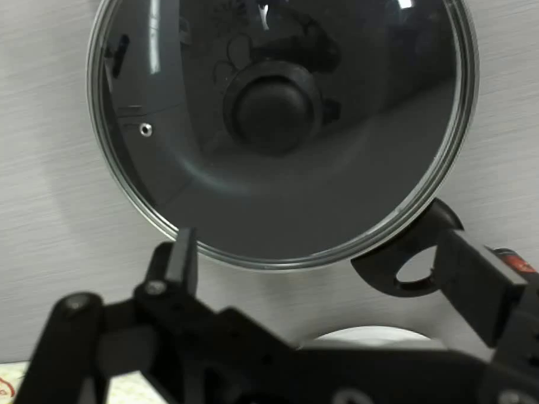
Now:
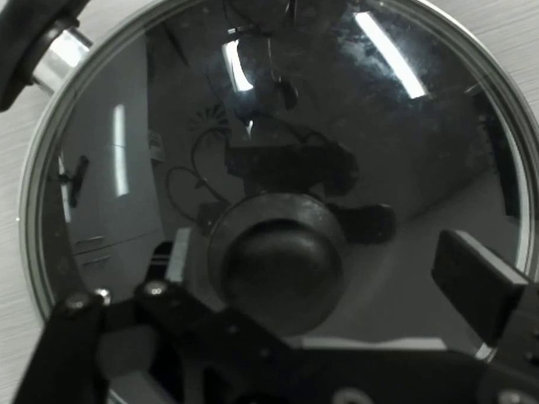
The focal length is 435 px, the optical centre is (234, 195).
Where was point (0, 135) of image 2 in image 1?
[60, 7]
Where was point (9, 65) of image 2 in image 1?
out of view
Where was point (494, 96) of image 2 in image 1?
[449, 5]
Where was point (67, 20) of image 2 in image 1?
out of view
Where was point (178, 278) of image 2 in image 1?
on the gripper
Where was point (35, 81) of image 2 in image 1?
out of view
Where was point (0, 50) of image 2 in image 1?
out of view
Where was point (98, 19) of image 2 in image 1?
out of view
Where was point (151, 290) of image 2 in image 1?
on the gripper
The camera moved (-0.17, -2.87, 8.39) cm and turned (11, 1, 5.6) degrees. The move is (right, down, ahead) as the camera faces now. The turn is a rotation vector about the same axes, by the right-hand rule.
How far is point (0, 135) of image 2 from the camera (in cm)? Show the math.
In image 1: (60, 7)
Lens distortion: small
With the camera's turn undone = (60, 7) rotated by (-11, -1, -5.6) degrees = (49, 115)
Disparity in x = 49 - 0 = 49 px
Pixels from centre = 49 - 234 = -185 px
Depth = (focal length * move right - pixels from centre * move ahead) / disparity = (435 * (-0.17) - (-185) * 8.39) / 49 = (-73.95 - (-1552.15)) / 49 = 1478.2 / 49 = 30.2 cm
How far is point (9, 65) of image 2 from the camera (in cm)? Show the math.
In image 1: out of view, so can't triangulate
Depth by eye ≈ 20.3 cm
